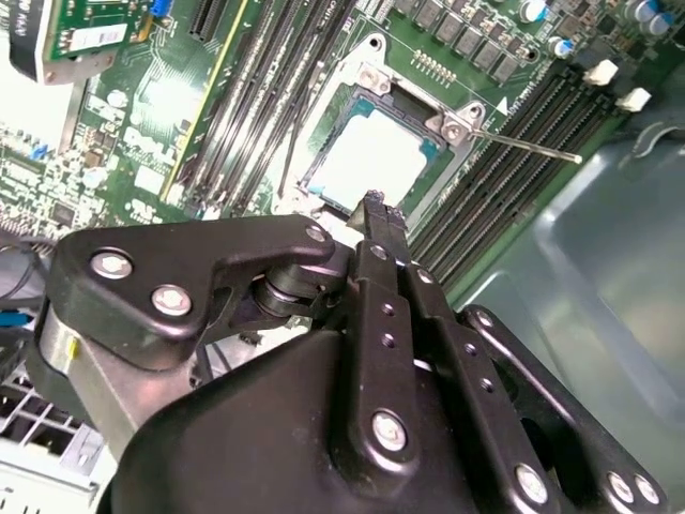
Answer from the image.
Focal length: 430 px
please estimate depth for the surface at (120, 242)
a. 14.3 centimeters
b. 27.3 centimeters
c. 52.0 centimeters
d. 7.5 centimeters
d. 7.5 centimeters
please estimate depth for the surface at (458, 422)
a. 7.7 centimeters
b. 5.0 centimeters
a. 7.7 centimeters
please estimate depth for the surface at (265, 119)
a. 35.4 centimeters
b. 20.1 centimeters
b. 20.1 centimeters
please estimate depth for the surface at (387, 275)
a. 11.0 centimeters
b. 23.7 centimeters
a. 11.0 centimeters
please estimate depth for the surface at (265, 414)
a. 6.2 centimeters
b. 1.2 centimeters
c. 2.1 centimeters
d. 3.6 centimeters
a. 6.2 centimeters
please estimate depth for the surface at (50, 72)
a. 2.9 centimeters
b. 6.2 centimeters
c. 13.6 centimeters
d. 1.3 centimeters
c. 13.6 centimeters
